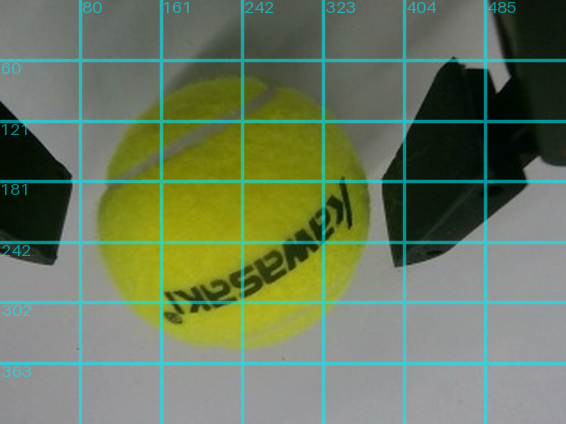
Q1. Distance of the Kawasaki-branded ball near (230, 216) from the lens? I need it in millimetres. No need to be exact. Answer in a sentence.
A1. It's 69 mm away.

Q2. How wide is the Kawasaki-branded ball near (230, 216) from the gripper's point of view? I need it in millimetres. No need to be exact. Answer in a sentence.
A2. That'd be about 56 mm.

